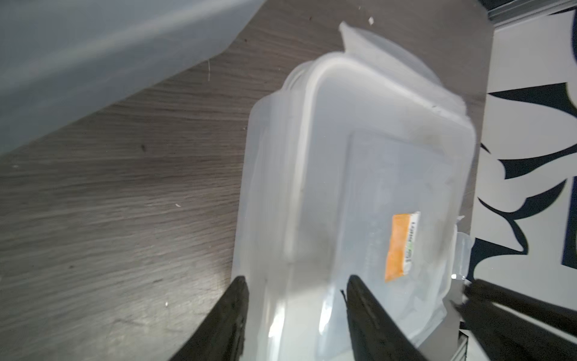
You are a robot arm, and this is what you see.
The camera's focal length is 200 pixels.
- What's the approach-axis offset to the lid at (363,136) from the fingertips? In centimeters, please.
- 5.3cm
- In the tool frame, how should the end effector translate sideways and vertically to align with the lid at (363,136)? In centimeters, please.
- 4.1cm right, then 5.3cm up
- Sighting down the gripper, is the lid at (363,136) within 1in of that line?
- no
